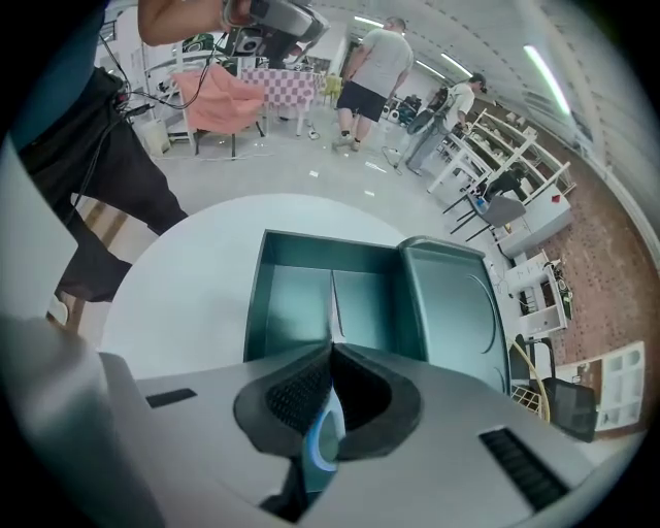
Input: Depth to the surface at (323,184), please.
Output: 138.7 cm
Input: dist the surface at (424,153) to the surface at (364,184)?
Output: 134.5 cm
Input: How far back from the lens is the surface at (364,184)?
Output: 158.8 cm
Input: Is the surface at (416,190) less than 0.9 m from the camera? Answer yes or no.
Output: no
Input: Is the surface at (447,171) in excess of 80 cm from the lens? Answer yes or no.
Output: yes
